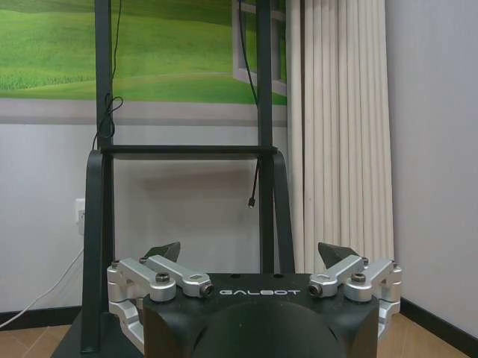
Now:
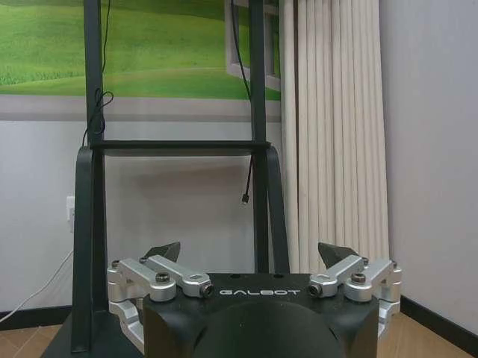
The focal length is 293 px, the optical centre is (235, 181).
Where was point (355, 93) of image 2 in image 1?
[361, 98]
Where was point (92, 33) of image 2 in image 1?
[103, 39]
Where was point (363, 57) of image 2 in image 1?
[369, 62]
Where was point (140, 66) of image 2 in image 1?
[149, 71]
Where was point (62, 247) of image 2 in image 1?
[71, 249]
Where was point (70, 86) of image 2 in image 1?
[81, 91]
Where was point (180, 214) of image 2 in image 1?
[187, 217]
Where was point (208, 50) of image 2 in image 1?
[216, 55]
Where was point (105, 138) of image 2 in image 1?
[114, 142]
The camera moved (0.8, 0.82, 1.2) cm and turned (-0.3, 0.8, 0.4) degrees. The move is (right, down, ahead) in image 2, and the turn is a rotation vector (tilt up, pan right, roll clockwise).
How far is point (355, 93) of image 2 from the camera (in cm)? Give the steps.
In image 1: (361, 98)
Lens distortion: small
Corrected for the turn = (361, 98) rotated by (0.3, -0.8, -0.4) degrees = (356, 96)
Disparity in y = 96 − 93 = 3 px, too small to triangulate
Depth ≈ 103.1 cm
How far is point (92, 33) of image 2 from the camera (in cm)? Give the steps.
In image 1: (103, 39)
Lens distortion: small
Corrected for the turn = (103, 39) rotated by (0.3, -0.8, -0.4) degrees = (97, 37)
Disparity in x = 97 − 92 = 5 px, too small to triangulate
Depth ≈ 87.2 cm
